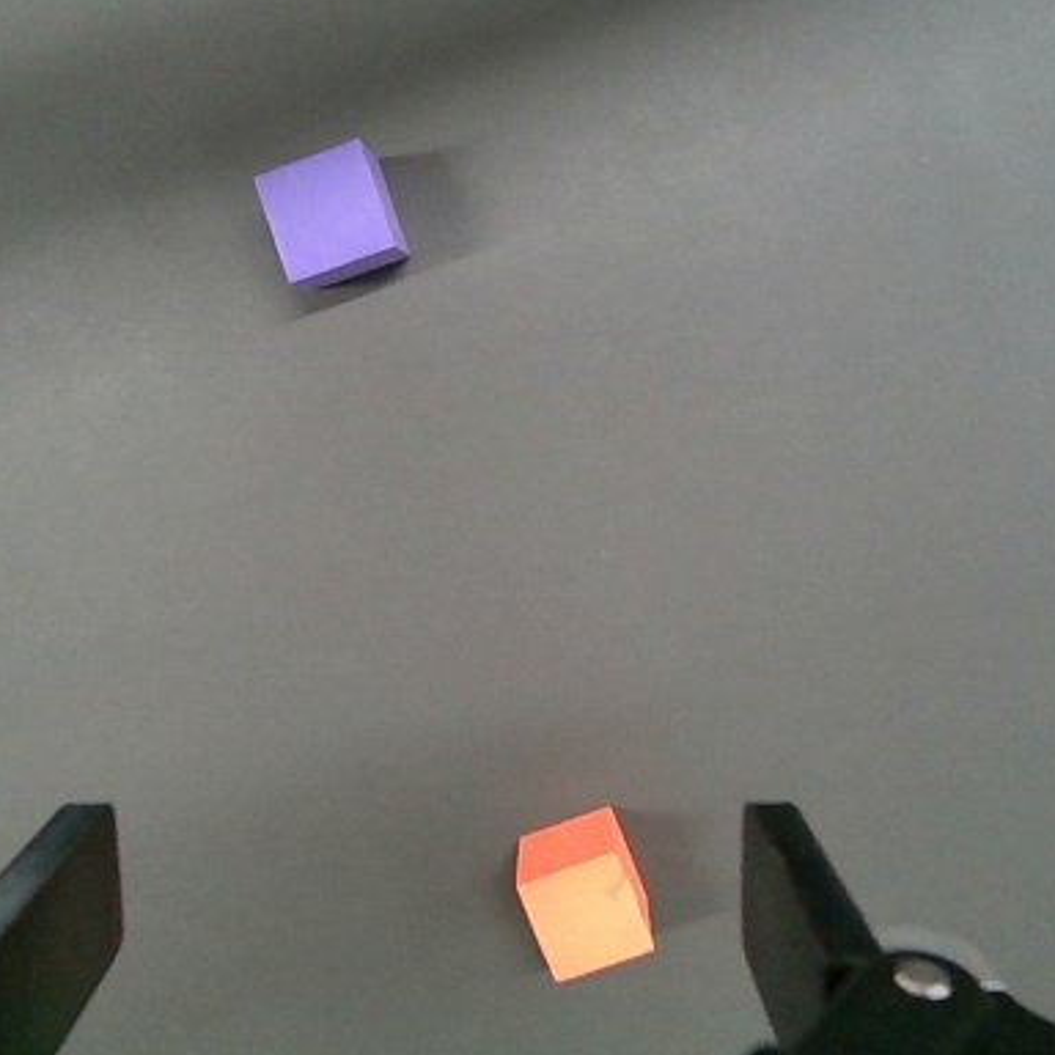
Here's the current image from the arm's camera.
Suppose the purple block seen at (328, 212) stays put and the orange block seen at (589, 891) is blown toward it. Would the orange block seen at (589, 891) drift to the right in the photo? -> No.
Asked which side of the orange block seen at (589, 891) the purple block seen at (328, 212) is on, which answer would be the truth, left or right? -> Left.
